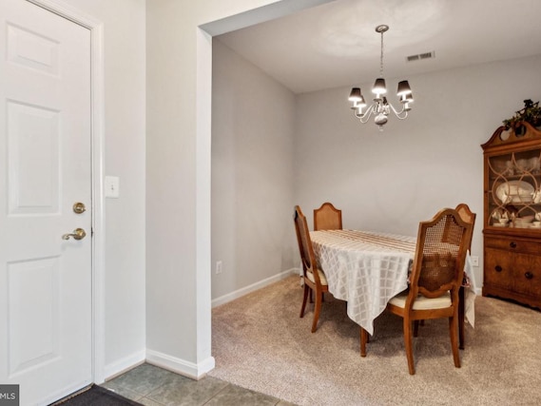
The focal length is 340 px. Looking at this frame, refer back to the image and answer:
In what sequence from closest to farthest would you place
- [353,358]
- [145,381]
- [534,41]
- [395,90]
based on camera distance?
1. [145,381]
2. [353,358]
3. [534,41]
4. [395,90]

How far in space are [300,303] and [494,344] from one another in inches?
63.2

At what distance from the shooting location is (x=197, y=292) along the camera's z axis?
1.98m

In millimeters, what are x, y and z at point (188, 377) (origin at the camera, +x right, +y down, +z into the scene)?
(-486, 1030, 1994)

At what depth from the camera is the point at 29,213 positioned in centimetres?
158

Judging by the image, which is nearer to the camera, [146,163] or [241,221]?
[146,163]

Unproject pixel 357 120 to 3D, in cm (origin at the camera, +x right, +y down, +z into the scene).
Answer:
(113, -109, 451)

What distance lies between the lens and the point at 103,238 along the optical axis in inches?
74.3

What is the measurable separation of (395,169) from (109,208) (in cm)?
345

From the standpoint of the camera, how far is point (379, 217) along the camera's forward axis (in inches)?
173

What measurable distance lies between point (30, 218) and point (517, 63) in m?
4.60

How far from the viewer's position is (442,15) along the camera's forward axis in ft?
9.33

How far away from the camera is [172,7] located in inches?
80.7

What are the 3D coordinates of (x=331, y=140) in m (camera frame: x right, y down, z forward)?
(0.83, -0.86, 4.68)

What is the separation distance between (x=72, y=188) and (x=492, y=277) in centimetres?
398

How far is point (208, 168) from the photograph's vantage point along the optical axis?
6.78 feet

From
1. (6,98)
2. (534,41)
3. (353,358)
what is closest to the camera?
(6,98)

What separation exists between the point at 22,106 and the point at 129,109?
1.94 feet

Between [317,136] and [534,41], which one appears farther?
[317,136]

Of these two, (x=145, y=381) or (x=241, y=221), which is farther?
(x=241, y=221)

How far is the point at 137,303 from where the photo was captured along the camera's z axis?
2.11 m

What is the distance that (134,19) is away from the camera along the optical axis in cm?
208

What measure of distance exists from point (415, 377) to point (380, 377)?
0.69 ft
